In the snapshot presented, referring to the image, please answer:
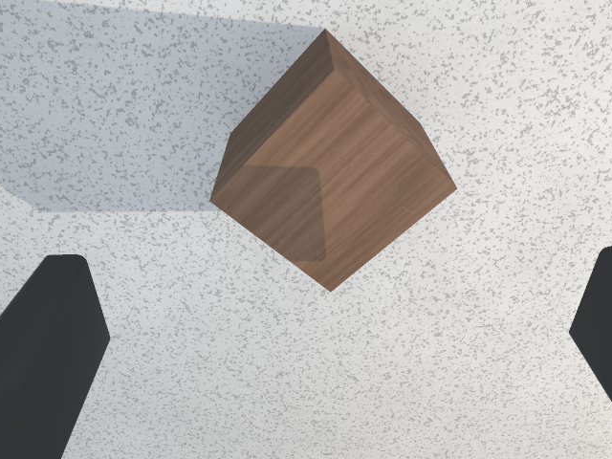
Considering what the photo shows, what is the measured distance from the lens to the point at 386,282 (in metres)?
0.183

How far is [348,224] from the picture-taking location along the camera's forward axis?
4.77 inches

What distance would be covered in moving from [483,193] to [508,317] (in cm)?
5.5

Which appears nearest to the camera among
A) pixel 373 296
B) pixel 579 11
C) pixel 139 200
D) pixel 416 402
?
pixel 579 11

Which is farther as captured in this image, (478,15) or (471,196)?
(471,196)

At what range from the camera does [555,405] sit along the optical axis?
0.219m

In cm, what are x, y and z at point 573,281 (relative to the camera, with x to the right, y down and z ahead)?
(9.4, 1.8, 18.4)

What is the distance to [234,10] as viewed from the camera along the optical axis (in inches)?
5.32

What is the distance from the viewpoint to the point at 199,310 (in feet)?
0.621

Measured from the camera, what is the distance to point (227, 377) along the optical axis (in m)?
0.208

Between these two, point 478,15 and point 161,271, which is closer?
point 478,15

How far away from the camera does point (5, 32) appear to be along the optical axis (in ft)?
0.449

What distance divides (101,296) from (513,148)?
0.148 metres

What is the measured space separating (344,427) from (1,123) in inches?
6.94

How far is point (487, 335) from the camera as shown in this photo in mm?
197

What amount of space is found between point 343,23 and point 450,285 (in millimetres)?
98

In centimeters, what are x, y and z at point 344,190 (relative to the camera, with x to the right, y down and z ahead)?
(0.9, -0.9, 11.6)
